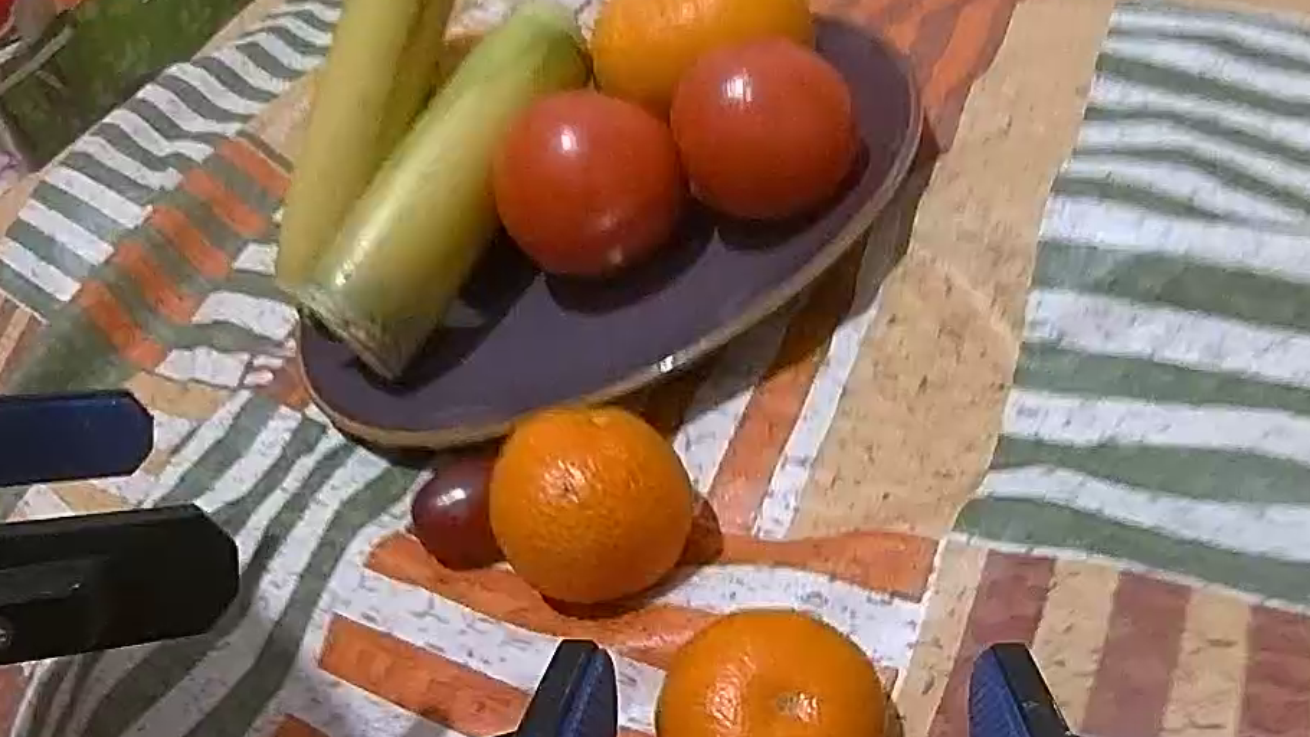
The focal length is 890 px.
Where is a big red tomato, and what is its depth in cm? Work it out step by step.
Location: (759, 118)
Opposite edges: (677, 150), (851, 111)
Apparent size = sqrt((851 - 677)**2 + (150 - 111)**2) = 178 px
True size ~ 4.2 cm
Distance from the camera = focal length * true size / apparent size = 890 * 4.2 / 178 = 21.0 cm
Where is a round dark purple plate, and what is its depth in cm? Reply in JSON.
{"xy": [527, 338], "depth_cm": 22.1}
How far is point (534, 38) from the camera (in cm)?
22.0
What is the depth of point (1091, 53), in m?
0.24
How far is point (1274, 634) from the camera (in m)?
0.13
